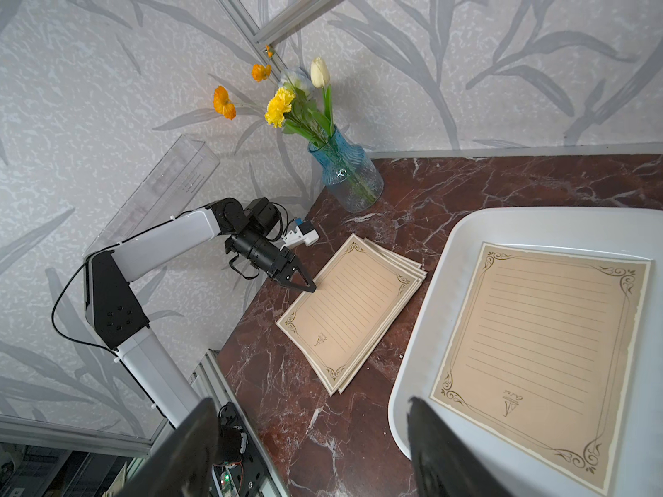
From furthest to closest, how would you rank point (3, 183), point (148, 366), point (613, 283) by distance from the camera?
point (3, 183), point (148, 366), point (613, 283)

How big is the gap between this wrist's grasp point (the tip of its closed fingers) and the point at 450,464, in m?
0.044

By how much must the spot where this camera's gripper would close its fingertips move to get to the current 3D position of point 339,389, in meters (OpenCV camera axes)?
(0.020, 0.193, 0.424)

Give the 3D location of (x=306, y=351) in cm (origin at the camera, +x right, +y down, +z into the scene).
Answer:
(-5.8, 21.0, 60.6)

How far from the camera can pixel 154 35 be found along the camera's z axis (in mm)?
584

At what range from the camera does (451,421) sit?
0.401m

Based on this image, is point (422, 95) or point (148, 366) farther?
point (422, 95)

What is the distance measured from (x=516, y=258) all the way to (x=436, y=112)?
0.341 m

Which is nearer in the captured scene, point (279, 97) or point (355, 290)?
point (279, 97)

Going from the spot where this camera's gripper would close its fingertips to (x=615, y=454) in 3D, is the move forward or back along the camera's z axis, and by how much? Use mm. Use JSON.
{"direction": "forward", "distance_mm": 211}

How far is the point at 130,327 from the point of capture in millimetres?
389

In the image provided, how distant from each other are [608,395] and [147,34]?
94.4 cm

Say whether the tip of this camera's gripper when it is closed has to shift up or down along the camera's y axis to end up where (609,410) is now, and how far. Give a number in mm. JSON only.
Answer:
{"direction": "down", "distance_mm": 112}

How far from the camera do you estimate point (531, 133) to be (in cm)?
55.5

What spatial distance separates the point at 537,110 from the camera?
0.516m

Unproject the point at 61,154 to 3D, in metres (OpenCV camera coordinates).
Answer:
(-0.554, -0.180, 0.529)

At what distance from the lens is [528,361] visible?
0.388m

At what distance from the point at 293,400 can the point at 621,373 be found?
488mm

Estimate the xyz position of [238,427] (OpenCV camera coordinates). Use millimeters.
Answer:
(-204, 364, 594)

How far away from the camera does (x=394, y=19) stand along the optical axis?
0.513 metres

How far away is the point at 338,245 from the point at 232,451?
47.7 cm

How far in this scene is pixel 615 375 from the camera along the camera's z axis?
13.28 inches

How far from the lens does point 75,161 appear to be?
0.545 metres

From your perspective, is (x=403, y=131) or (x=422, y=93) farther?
(x=403, y=131)

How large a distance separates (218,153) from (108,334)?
49.8 cm

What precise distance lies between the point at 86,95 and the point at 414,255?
734 mm

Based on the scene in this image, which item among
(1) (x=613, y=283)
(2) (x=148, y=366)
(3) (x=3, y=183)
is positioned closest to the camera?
(1) (x=613, y=283)
